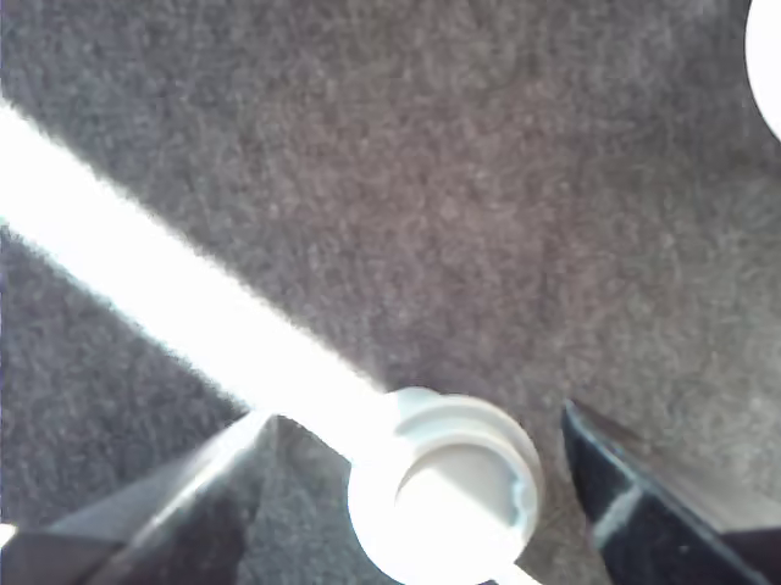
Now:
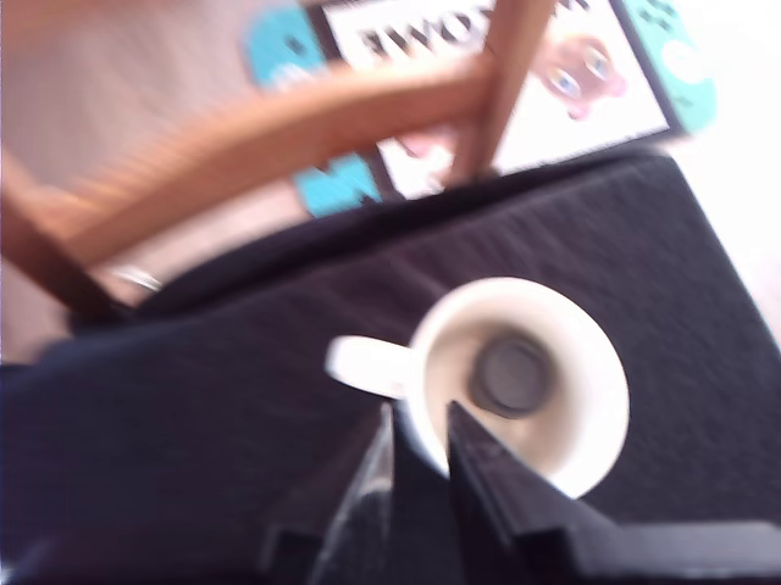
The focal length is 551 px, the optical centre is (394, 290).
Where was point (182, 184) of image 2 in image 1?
out of view
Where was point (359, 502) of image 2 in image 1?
on the gripper
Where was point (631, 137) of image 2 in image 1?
out of view
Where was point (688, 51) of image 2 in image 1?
out of view
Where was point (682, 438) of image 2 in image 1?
out of view
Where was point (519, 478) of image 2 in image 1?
on the gripper
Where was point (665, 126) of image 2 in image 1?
out of view
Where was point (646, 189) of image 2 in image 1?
out of view
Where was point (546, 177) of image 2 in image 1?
out of view
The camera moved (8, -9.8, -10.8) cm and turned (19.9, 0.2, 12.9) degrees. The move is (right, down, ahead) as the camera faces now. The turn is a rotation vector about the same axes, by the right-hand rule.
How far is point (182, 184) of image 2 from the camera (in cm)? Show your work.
Match in image 1: out of view, so can't triangulate
Depth by eye: about 30.3 cm
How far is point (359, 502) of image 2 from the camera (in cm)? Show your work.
Match in image 1: it moves with the camera, so can't triangulate
Depth by eye: about 9.1 cm
